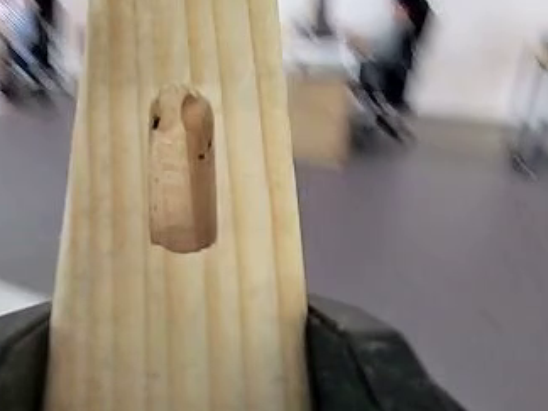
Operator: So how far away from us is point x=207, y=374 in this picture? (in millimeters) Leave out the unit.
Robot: 76
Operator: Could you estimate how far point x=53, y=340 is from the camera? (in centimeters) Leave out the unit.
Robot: 7.6
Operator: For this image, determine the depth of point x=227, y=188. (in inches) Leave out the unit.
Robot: 3.5
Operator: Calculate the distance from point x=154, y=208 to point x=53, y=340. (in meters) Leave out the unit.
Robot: 0.028
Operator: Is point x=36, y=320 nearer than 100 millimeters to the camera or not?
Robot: Yes
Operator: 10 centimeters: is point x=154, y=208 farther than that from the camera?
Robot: No
